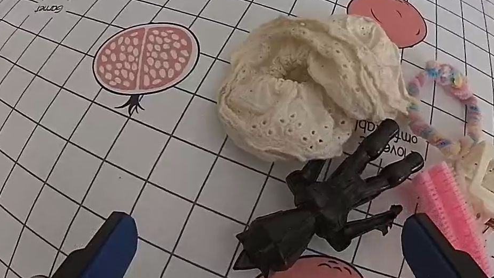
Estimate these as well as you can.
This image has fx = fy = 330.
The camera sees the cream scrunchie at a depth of 16.2 centimetres.
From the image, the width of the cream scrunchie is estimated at 7.4 centimetres.
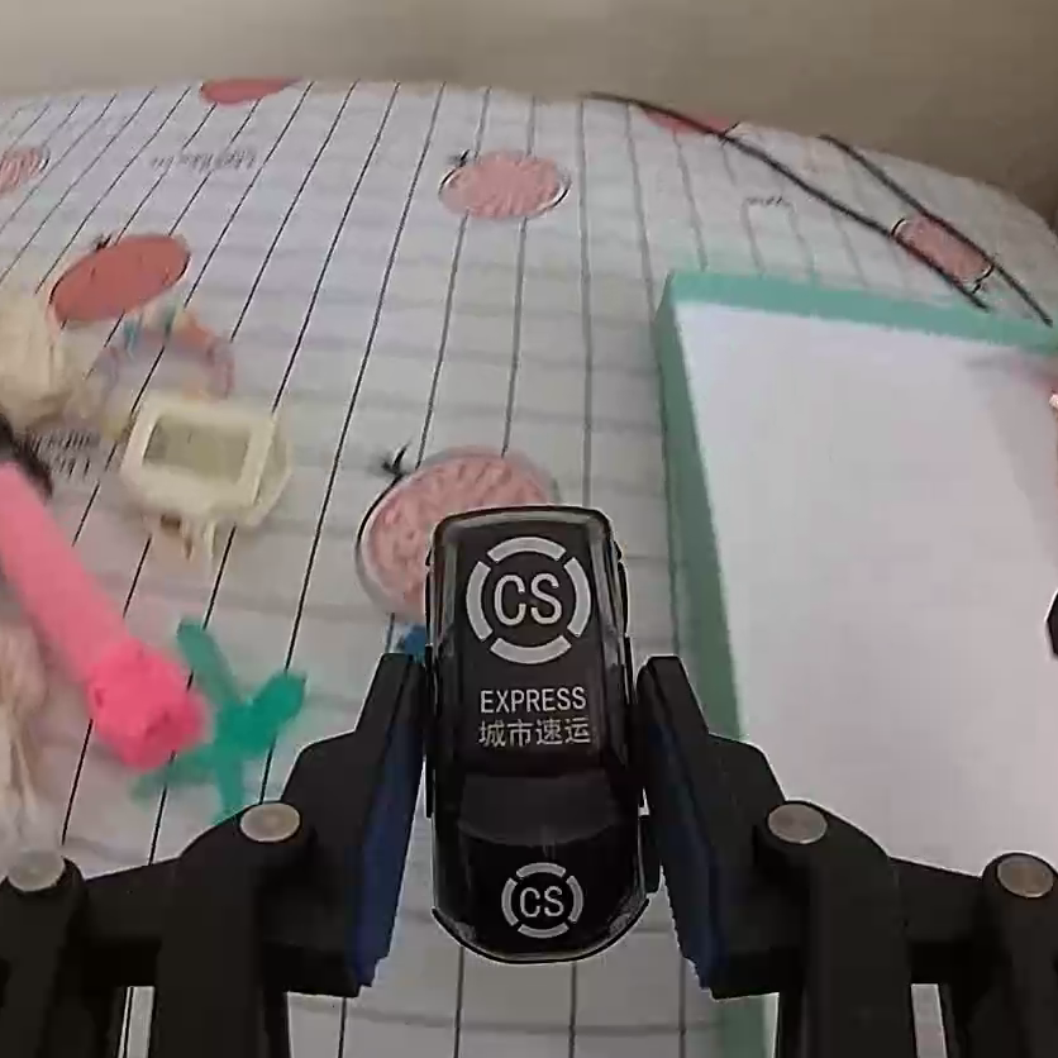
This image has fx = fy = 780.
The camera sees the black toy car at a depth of 9.9 centimetres.
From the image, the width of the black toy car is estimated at 2.8 centimetres.
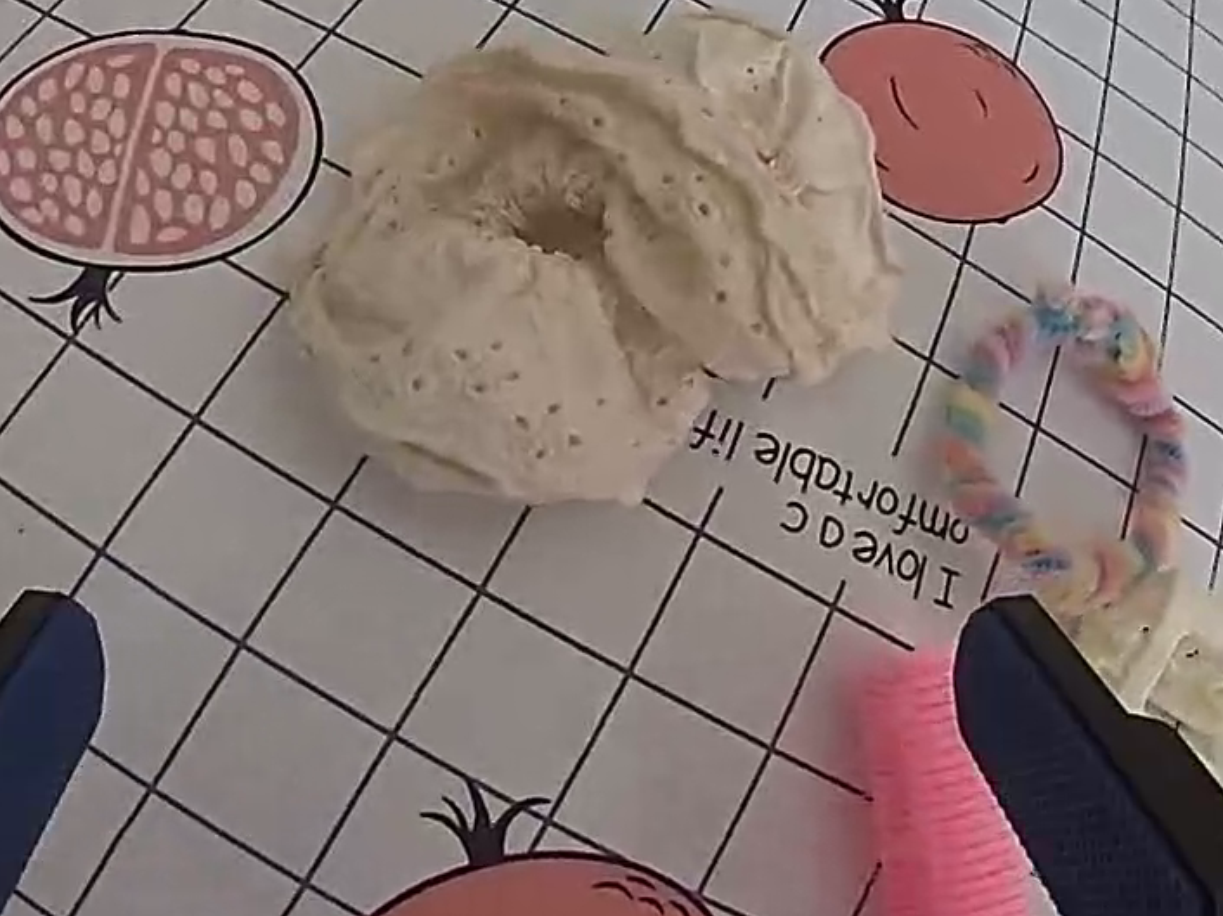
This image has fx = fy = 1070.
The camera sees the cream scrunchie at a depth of 17.4 centimetres.
